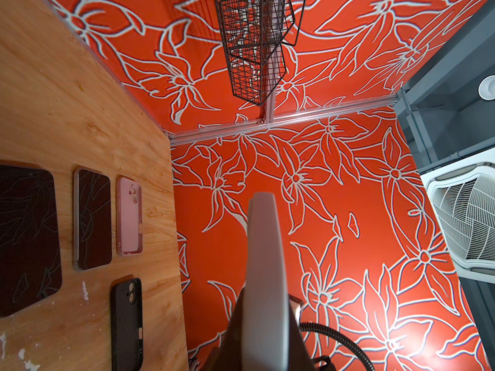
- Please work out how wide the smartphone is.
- 6.1cm
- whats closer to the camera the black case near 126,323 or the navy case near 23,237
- The navy case
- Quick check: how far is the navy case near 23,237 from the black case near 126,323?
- 23.4cm
